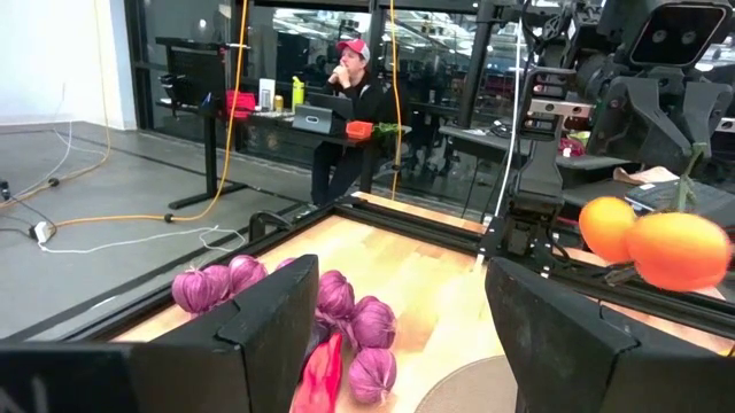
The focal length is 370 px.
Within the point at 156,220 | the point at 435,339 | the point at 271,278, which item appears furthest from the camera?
the point at 156,220

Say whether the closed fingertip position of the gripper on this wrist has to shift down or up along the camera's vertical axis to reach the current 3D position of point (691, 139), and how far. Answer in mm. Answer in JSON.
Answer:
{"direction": "up", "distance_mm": 69}

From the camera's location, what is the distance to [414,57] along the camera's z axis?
316.6cm

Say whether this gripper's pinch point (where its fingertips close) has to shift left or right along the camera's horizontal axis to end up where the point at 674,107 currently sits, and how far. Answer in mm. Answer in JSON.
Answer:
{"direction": "right", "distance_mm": 236}

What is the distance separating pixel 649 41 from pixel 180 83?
8.816ft

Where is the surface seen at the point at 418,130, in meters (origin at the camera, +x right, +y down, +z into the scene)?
(0.425, -0.691, 3.310)

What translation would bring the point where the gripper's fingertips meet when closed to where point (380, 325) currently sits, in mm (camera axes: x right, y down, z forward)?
(1, 108, 292)

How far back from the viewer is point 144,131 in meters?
4.629

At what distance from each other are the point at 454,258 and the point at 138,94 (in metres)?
4.848

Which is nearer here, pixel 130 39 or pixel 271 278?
pixel 271 278

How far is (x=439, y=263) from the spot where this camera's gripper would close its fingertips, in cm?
60.8

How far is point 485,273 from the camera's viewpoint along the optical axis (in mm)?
677

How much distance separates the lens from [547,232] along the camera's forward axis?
61.2cm

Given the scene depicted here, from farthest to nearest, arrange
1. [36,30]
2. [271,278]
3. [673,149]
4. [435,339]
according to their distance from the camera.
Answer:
[36,30], [435,339], [673,149], [271,278]

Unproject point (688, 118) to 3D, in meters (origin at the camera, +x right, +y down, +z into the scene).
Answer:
(0.243, -0.068, 0.281)

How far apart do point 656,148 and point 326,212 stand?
2.111ft

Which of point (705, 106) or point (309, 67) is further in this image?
point (309, 67)

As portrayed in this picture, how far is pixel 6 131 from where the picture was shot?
3645 mm

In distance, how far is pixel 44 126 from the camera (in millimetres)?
3850

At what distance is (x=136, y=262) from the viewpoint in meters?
2.091

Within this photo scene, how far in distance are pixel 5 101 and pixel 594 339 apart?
5.192m

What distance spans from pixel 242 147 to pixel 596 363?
14.320 ft

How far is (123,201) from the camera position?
2732mm

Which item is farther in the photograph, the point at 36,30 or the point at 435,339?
the point at 36,30

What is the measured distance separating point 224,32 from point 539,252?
12.828 ft

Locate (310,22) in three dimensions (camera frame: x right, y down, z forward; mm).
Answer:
(-572, -1763, 3510)

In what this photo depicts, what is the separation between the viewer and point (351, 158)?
2.479 meters
